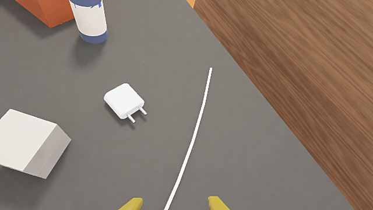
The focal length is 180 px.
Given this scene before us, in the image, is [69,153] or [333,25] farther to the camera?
[333,25]

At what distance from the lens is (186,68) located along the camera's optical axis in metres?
0.317

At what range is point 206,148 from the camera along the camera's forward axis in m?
0.252

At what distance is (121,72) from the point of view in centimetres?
28.2

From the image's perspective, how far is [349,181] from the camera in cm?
52.6

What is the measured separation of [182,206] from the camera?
209 mm

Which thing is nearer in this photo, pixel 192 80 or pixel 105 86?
pixel 105 86

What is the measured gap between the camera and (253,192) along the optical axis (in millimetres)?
237

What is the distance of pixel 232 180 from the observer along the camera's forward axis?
0.238m

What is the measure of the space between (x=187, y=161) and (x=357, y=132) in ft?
1.631

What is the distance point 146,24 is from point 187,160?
26.9cm

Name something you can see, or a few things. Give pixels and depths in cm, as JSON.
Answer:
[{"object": "block", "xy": [30, 143], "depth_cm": 16.5}, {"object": "bottle", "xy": [90, 20], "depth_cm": 26.3}, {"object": "plug", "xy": [125, 101], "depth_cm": 23.9}]

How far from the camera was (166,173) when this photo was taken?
223 mm

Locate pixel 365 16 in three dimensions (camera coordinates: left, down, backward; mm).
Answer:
(-382, -187, -385)

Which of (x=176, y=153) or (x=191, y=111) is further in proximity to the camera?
(x=191, y=111)

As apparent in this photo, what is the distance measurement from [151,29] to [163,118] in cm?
18.8

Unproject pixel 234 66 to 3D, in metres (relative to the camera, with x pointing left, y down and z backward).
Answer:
(-0.093, -0.075, -0.350)

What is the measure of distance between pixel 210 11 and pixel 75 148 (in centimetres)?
75.8
